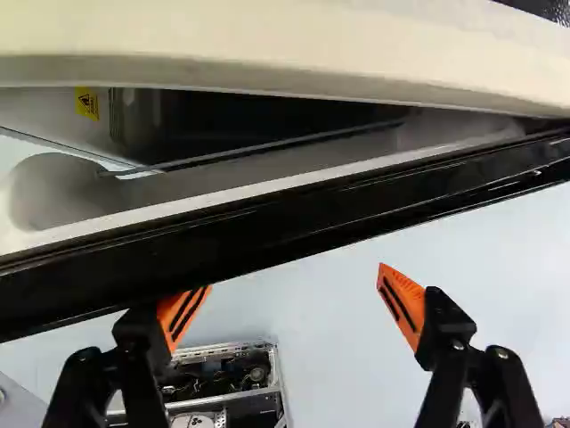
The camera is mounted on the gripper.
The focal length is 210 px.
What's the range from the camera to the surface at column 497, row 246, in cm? 114 cm
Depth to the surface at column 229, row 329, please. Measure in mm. 894 mm
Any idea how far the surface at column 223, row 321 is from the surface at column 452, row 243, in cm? 118 cm
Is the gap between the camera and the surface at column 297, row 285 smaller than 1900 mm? yep
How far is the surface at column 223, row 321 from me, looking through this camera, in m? 0.89 m
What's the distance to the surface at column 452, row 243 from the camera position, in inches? 43 in
